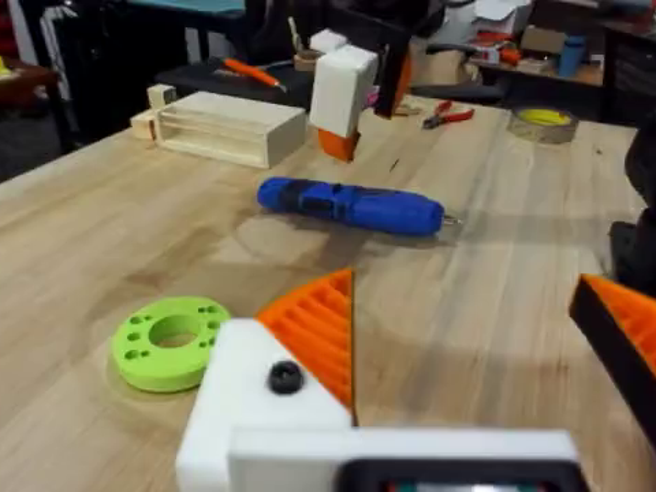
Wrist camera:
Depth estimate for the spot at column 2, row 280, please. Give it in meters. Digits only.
0.461

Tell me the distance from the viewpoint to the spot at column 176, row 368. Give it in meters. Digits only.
0.347

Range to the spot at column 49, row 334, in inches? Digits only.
15.8

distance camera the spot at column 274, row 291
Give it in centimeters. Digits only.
45.1

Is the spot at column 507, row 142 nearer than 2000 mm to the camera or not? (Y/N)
Y.

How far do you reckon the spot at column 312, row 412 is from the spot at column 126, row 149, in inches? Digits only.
26.9

